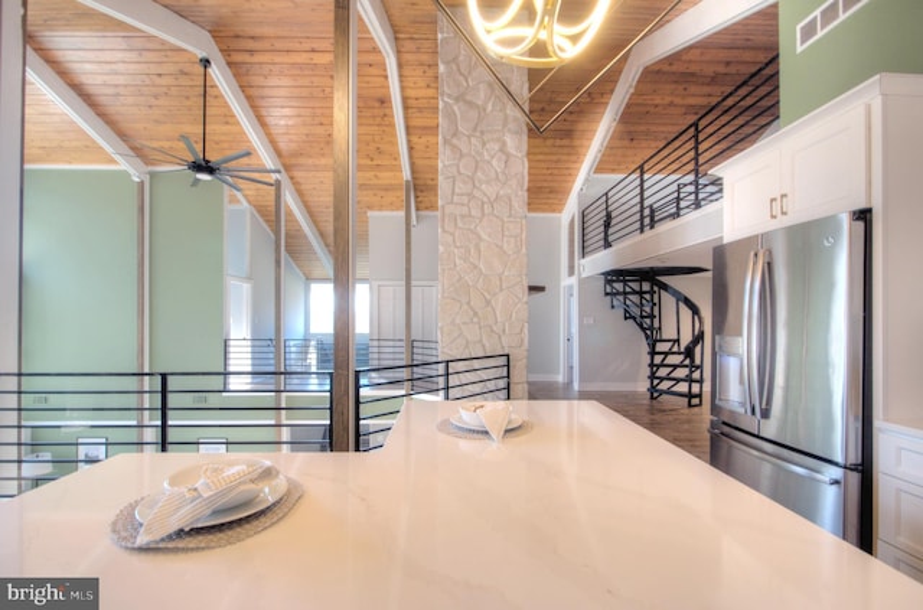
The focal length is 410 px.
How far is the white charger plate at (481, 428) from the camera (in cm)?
132.5
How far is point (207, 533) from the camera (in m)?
0.707
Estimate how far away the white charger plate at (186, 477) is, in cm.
75.9
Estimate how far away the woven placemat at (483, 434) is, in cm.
132.2
